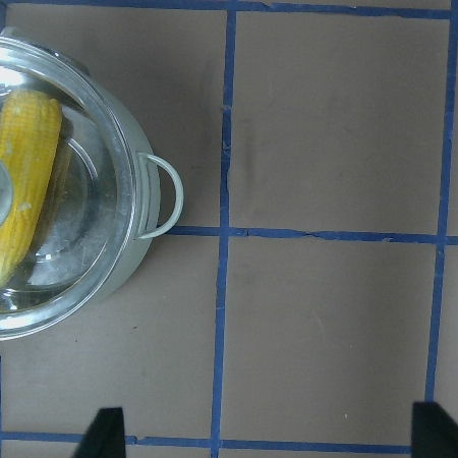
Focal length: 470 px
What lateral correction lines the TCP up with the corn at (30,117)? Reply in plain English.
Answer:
The left-right offset of the corn at (30,117) with respect to the end effector is 7.4 inches left.
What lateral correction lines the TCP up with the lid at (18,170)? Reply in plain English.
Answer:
The left-right offset of the lid at (18,170) with respect to the end effector is 7.8 inches left.
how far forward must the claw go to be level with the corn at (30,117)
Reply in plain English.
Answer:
To be level with the corn at (30,117), the gripper must still advance 10.4 inches.
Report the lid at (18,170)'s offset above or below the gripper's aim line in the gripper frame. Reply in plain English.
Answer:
For the arm to point straight at the lid at (18,170), its up/down shift in the gripper's own frame is 3.9 inches up.
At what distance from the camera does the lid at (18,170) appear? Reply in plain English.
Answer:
The lid at (18,170) is at a depth of 16.2 inches.
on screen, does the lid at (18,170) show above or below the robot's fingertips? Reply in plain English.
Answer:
In the picture, the lid at (18,170) is above the robot's fingertips.
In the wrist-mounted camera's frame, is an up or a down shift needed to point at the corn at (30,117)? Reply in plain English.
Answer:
To point straight at the corn at (30,117), the robot's hand shifts in its camera picture up.
